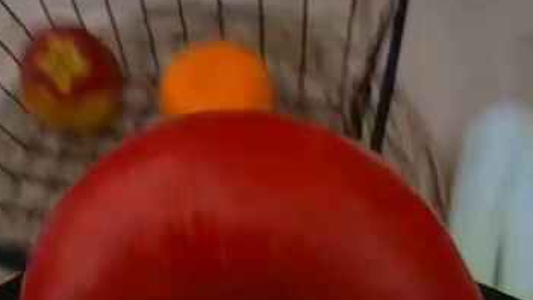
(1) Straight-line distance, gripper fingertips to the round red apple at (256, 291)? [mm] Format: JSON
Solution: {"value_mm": 47}
